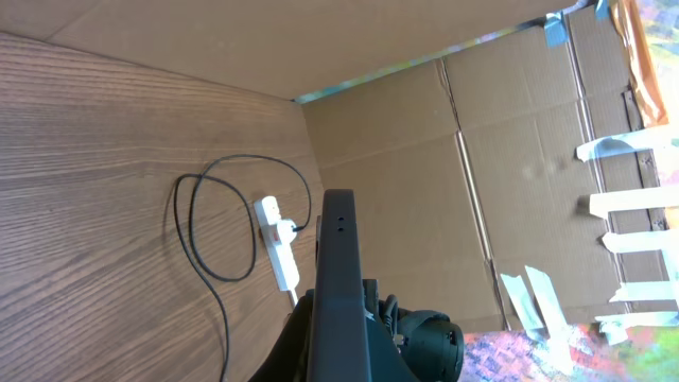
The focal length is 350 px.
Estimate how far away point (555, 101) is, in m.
0.897
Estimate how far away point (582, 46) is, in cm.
86.4
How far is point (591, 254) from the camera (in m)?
0.918
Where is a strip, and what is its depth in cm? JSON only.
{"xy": [659, 196], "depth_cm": 85.2}
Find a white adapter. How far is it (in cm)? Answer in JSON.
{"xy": [279, 233], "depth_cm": 71.2}
